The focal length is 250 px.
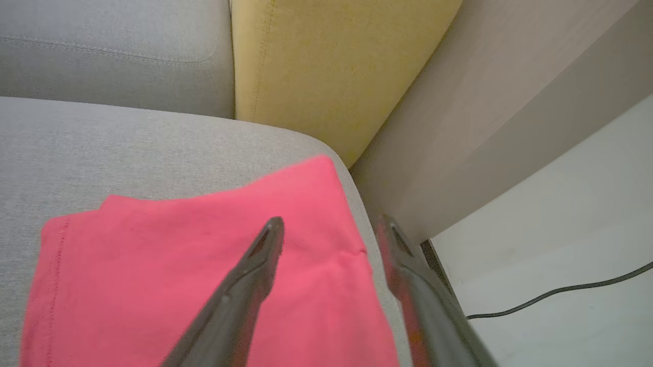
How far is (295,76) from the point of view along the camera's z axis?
0.39 meters

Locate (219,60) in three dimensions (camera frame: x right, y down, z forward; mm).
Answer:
(-202, -268, 465)

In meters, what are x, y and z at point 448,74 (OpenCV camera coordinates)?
(0.207, -0.220, 0.420)

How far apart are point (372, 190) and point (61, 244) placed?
536 mm

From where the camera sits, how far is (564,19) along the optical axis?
0.904 feet

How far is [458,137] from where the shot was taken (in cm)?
40.9

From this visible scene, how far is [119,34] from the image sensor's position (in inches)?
14.93

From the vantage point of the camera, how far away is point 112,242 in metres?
0.18

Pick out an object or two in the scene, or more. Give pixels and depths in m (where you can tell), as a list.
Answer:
- black cable (560, 290)
- garment (178, 255): 0.186 m
- grey cushion (102, 148): 0.245 m
- beige wall (485, 102): 0.367 m

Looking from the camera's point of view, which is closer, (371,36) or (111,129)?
(111,129)

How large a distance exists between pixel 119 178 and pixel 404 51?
16.41 inches

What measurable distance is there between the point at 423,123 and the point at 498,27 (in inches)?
6.83

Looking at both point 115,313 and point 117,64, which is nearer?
point 115,313

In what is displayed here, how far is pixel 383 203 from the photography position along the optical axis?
58.0 centimetres

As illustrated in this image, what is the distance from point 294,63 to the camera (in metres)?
0.37

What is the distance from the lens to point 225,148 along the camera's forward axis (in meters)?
0.31

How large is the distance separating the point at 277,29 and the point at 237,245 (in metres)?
0.30
